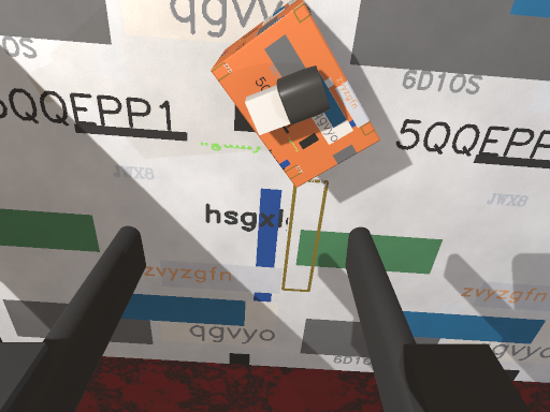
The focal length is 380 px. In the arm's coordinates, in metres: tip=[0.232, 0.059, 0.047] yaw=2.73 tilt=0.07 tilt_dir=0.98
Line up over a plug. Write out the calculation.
Plug: pixel (288, 101)
Spot straight below the gripper: (262, 115)
Offset right in the picture ≈ 0.016 m
Offset up in the picture ≈ 0.033 m
Picture right, in the arm's axes = (cos(yaw), sin(yaw)) = (cos(2.73), sin(2.73)) = (-0.916, 0.400)
Picture up, in the arm's axes = (-sin(yaw), cos(yaw)) = (-0.400, -0.916)
Move = offset right * picture right + offset up * picture up = 0.016 * (-0.916, 0.400) + 0.033 * (-0.400, -0.916) = (-0.028, -0.024) m
New position = tip + move = (0.232, 0.059) + (-0.028, -0.024) = (0.204, 0.035) m
Length of the move = sqrt((-0.028)^2 + (-0.024)^2) = 0.037 m
Lined up before the move (within 0.02 m)? 0.037 >= 0.02, so no
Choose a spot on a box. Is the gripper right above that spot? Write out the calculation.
Box: pixel (283, 59)
Spot straight below the gripper: (262, 115)
Offset right in the picture ≈ 0.013 m
Offset up in the picture ≈ 0.047 m
Picture right, in the arm's axes = (cos(yaw), sin(yaw)) = (cos(2.73), sin(2.73)) = (-0.916, 0.400)
Picture up, in the arm's axes = (-sin(yaw), cos(yaw)) = (-0.400, -0.916)
Move = offset right * picture right + offset up * picture up = 0.013 * (-0.916, 0.400) + 0.047 * (-0.400, -0.916) = (-0.031, -0.038) m
New position = tip + move = (0.232, 0.059) + (-0.031, -0.038) = (0.201, 0.021) m
Length of the move = sqrt((-0.031)^2 + (-0.038)^2) = 0.049 m
Lined up (within 0.02 m)? 0.049 >= 0.02, so no
